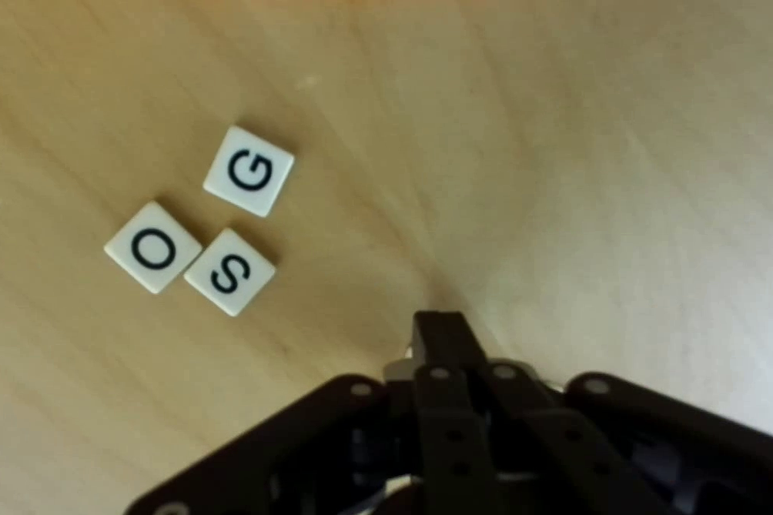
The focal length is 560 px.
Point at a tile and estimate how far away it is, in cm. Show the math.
Pixel: (154, 249)
Opposite edges: (127, 223), (179, 273)
Size in the image = √((179 - 127)² + (273 - 223)²) = 72 px
Actual size ≈ 1.8 cm
Depth = focal length · actual size / size in the image = 560 · 1.8 / 72 = 14.0 cm
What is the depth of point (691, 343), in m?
0.196
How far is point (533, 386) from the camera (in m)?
0.124
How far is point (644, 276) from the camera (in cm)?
18.5
